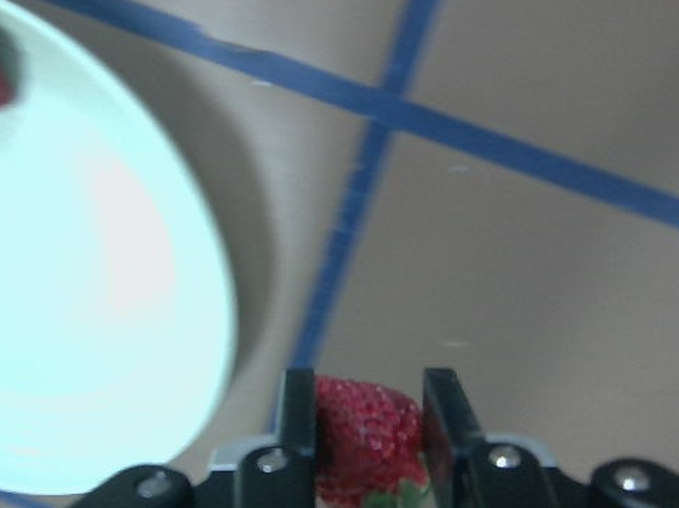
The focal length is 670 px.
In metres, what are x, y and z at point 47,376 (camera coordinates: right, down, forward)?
(-0.117, 0.049, 0.264)

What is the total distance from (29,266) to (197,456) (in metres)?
0.10

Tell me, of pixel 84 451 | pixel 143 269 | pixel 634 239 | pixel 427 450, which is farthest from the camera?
pixel 84 451

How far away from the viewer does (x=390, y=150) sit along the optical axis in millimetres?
213

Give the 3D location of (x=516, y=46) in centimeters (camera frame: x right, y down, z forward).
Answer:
(5.2, -6.1, 19.5)

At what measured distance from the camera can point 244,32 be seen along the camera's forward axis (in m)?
0.20

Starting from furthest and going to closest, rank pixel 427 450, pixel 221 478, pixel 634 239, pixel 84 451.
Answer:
pixel 84 451
pixel 634 239
pixel 427 450
pixel 221 478

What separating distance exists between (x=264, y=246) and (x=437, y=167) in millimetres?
66

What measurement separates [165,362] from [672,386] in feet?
0.59

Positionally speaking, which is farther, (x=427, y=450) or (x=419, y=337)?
(x=419, y=337)

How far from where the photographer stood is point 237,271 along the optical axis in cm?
23.9

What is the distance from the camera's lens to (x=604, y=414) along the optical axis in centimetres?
24.3

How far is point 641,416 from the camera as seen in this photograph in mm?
241

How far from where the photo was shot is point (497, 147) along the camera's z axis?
0.21m

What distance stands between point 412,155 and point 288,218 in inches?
1.86

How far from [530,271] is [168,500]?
0.503 feet

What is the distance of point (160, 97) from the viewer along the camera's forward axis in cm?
21.6

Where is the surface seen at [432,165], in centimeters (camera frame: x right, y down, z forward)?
(3.0, -2.8, 21.4)

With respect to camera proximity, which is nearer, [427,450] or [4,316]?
[427,450]

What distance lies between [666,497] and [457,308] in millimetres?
134

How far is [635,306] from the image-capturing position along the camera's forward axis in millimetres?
224

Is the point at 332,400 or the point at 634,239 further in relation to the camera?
the point at 634,239

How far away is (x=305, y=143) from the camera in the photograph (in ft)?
0.71
